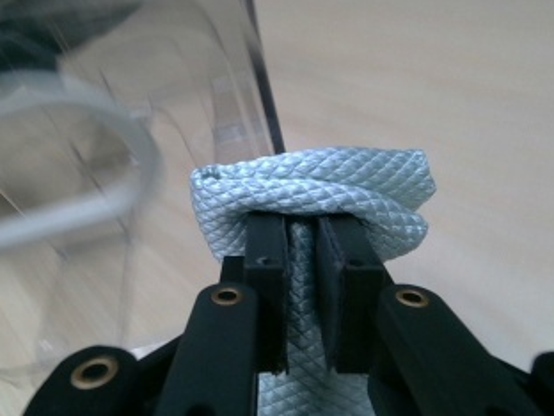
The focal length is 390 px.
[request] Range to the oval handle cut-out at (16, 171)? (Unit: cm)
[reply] 31.3 cm.
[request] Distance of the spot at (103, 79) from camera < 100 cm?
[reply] yes
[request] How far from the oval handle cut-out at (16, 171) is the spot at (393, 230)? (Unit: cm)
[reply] Straight line: 33.1 cm.
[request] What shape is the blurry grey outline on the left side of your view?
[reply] Rounded, like an oval
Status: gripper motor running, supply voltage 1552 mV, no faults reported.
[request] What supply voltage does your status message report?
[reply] 1552 mV
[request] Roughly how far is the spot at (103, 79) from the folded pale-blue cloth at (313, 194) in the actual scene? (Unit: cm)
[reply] That's roughly 39.4 cm.
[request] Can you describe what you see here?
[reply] My black gripper is pinching a folded piece of pale-blue woven fabric above a light wood-look surface, with a clear plastic object blurred on the left.
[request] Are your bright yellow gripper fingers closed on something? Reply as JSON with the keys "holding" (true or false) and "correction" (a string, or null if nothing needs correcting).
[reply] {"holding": true, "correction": "The gripper fingers are black, not bright yellow."}
